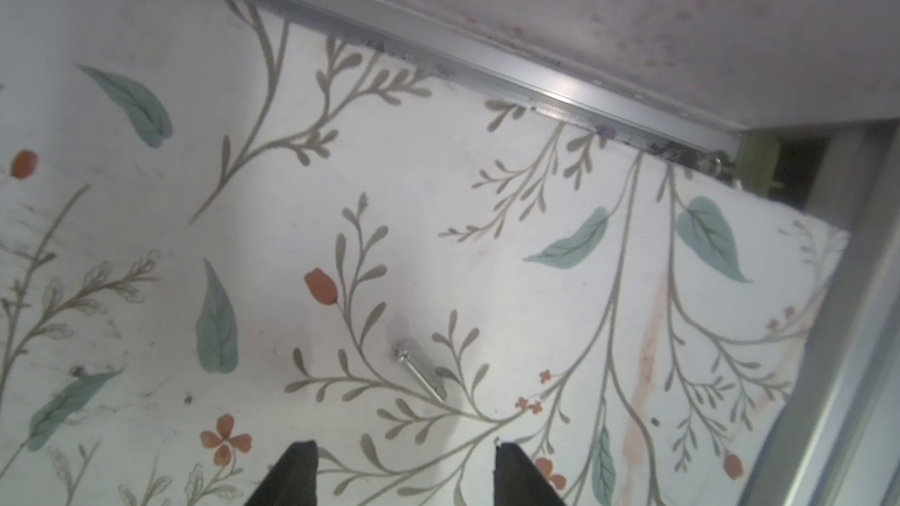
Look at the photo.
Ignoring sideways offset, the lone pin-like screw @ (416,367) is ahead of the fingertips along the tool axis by 1.0 inches.
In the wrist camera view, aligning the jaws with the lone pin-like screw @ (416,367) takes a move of 0.1 inches right and 0.4 inches up.
